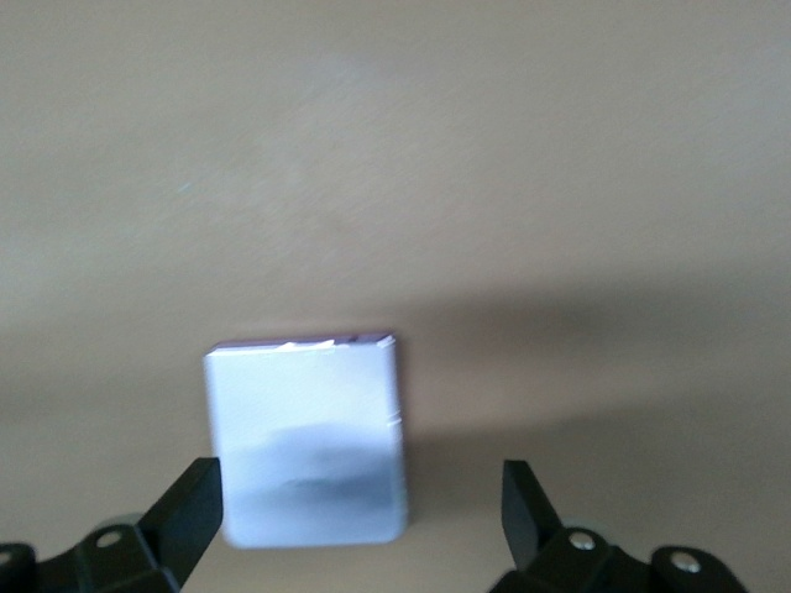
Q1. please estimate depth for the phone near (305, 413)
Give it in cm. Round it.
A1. approx. 19 centimeters

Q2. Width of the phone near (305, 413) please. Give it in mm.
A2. approx. 76 millimeters

